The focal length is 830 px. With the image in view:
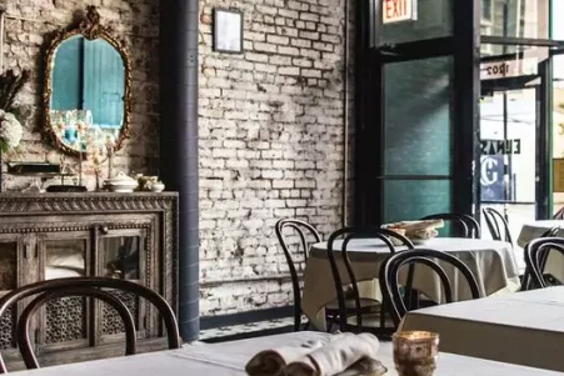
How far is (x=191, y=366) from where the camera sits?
169 centimetres

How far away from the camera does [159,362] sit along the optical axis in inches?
68.9

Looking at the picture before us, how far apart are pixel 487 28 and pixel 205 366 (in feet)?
20.8

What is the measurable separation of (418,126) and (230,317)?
98.6 inches

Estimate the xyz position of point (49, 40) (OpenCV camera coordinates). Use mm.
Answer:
(-1604, -1038, 6193)

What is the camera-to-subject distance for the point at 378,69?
791cm

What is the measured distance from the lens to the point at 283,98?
7442 millimetres

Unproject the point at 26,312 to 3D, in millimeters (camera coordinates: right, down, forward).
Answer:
(-650, 325, 2296)

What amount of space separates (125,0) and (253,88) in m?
1.26

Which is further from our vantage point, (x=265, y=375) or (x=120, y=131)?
(x=120, y=131)

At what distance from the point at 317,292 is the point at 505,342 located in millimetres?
2755

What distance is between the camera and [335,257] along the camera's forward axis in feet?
15.2

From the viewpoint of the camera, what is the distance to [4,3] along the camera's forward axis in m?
5.97

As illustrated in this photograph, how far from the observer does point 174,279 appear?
5.96m

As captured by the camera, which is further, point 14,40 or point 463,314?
point 14,40

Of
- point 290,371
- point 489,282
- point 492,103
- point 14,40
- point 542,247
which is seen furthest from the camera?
point 492,103

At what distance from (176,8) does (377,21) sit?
2.25 meters

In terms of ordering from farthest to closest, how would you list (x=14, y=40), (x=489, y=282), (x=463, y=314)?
(x=14, y=40)
(x=489, y=282)
(x=463, y=314)

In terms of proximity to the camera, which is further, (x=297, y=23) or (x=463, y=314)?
(x=297, y=23)

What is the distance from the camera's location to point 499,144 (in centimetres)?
756

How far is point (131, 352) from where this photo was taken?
2367mm

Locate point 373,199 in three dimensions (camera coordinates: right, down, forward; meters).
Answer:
(0.87, 0.11, 7.83)

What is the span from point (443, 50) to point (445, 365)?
631cm
